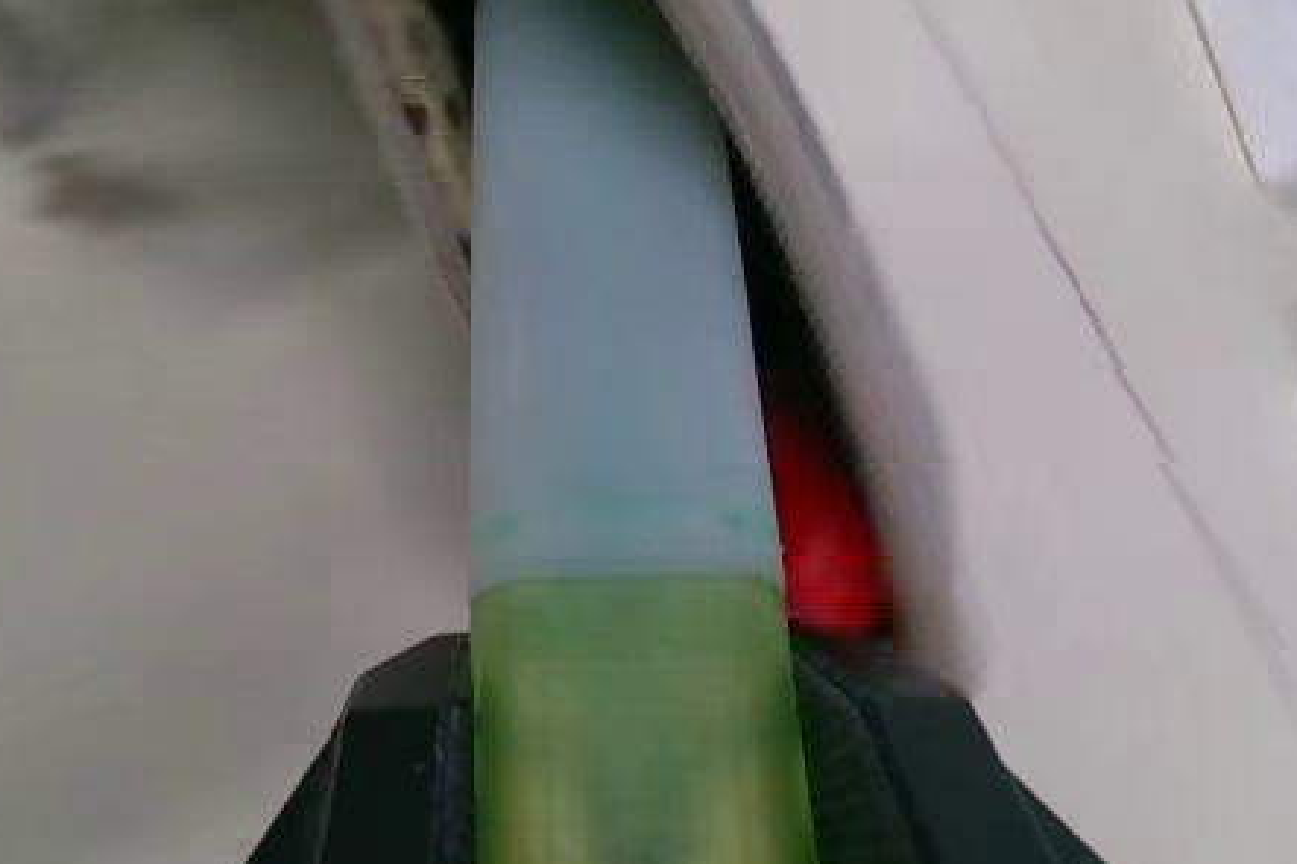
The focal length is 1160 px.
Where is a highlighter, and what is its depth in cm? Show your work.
Position in the image: (625, 575)
Edge pixels: (472, 506), (770, 496)
Span in the image = sqrt((770 - 472)^2 + (506 - 496)^2) = 298 px
Real span ≈ 2.4 cm
Distance from the camera = focal length * real span / span in the image = 1160 * 2.4 / 298 = 9.3 cm
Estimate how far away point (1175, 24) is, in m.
0.336
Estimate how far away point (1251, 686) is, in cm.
25.6
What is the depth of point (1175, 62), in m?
0.338
